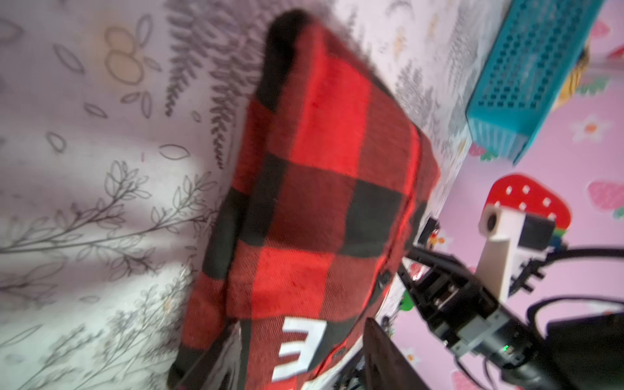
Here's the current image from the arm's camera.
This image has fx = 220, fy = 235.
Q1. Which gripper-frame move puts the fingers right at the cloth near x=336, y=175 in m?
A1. right: 0.015, up: 0.055 and forward: 0.029

